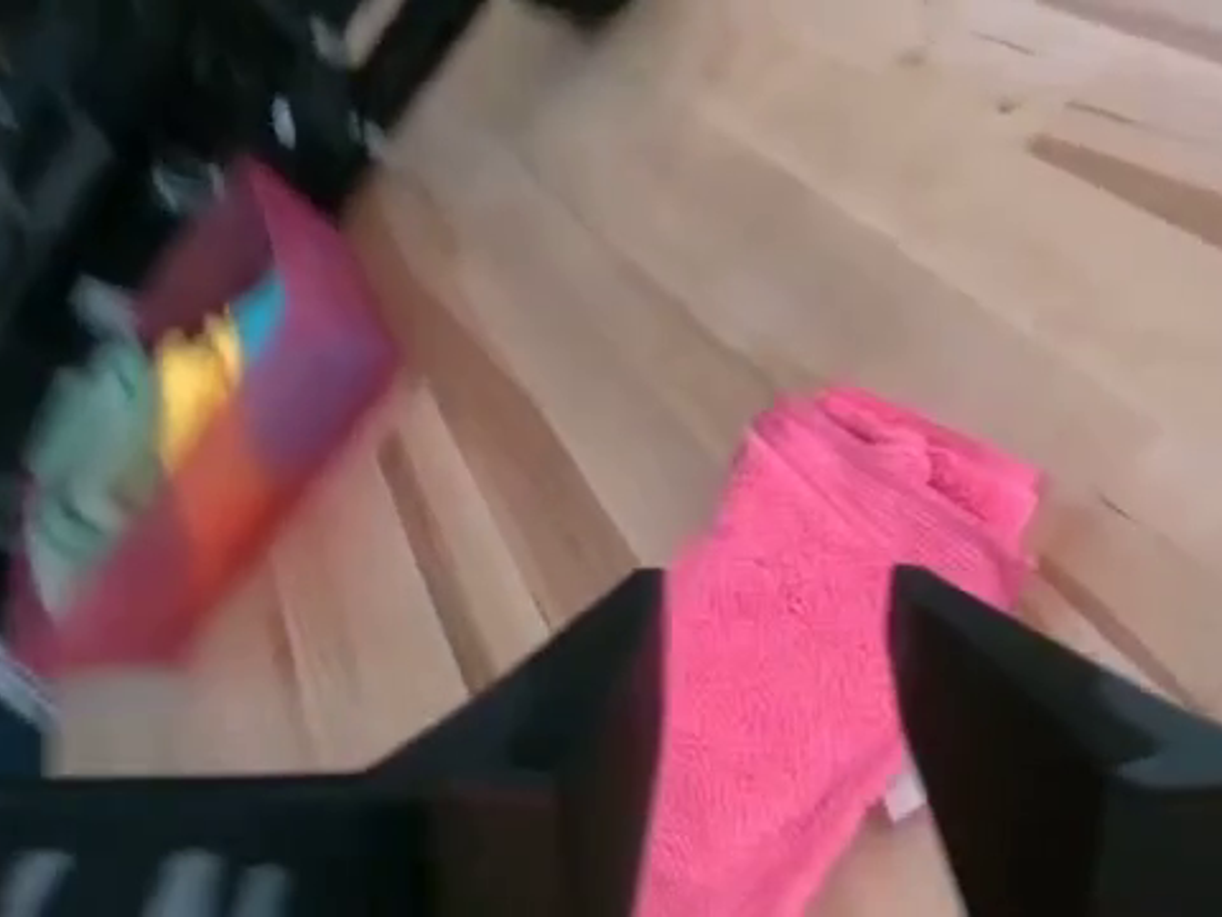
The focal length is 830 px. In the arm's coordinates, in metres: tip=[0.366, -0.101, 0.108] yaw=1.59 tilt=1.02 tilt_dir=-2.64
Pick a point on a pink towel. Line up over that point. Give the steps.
Pink towel: at (864, 492)
Where the gripper would land: (1059, 734)
Gap right in the image ≈ -0.027 m
Gap up in the image ≈ 0.058 m
Image right, in the arm's axes = (cos(yaw), sin(yaw)) = (cos(1.59), sin(1.59)) = (-0.019, 1.000)
Image up, in the arm's axes = (-sin(yaw), cos(yaw)) = (-1.000, -0.019)
Move = gap right · image right + gap up · image up = -0.027 · (-0.019, 1.000) + 0.058 · (-1.000, -0.019) = (-0.057, -0.028) m
Target = tip + move = (0.366, -0.101) + (-0.057, -0.028) = (0.309, -0.129) m
Length of the move = √((-0.057)² + (-0.028)²) = 0.064 m
Already lined up (within 0.02 m)? 0.064 ≥ 0.02, so no
